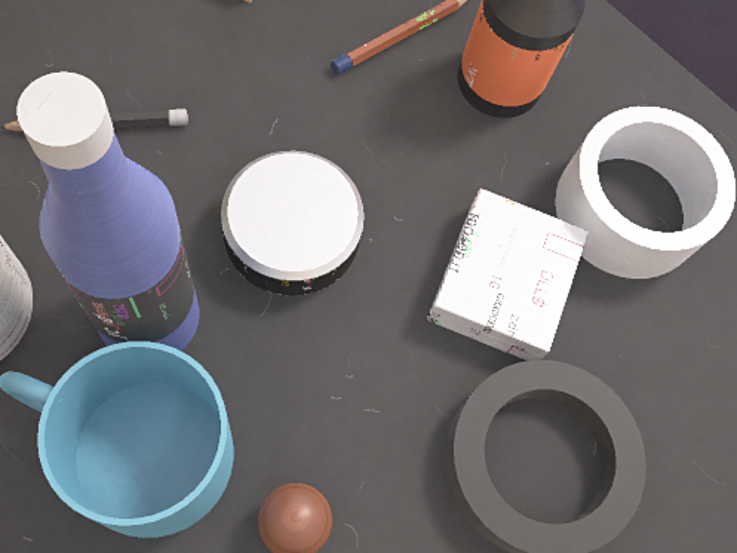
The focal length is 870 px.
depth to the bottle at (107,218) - 0.354 meters
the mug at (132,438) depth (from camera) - 0.489 meters
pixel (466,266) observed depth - 0.521 meters
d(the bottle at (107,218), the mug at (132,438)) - 0.180 meters
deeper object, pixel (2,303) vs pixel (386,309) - pixel (386,309)
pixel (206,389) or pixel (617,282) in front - pixel (206,389)
